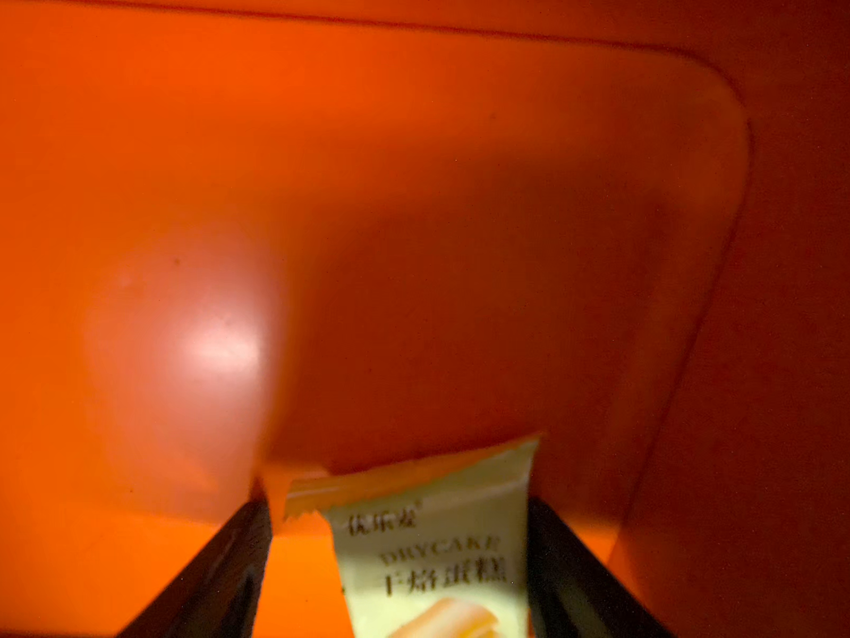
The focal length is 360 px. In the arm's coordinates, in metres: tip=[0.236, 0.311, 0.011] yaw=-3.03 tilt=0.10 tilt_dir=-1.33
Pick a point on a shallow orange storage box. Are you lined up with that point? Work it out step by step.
Shallow orange storage box: pixel (263, 240)
Where the gripper would land: (392, 519)
Error right in the picture ≈ -0.025 m
Error up in the picture ≈ 0.069 m
Picture right, in the arm's axes = (cos(yaw), sin(yaw)) = (cos(-3.03), sin(-3.03)) = (-0.994, -0.111)
Picture up, in the arm's axes = (-sin(yaw), cos(yaw)) = (0.111, -0.994)
Move = error right · picture right + error up · picture up = -0.025 · (-0.994, -0.111) + 0.069 · (0.111, -0.994) = (0.033, -0.066) m
Goal = tip + move = (0.236, 0.311) + (0.033, -0.066) = (0.269, 0.245) m
Length of the move = √(0.033² + (-0.066)²) = 0.074 m
Lined up (within 0.02 m)? 0.074 ≥ 0.02, so no
